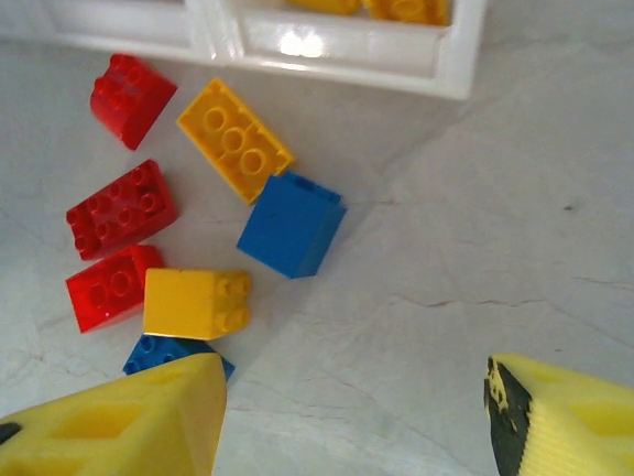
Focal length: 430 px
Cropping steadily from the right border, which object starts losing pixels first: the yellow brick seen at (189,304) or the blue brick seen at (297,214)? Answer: the blue brick
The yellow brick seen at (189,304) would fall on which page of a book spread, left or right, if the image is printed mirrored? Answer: right
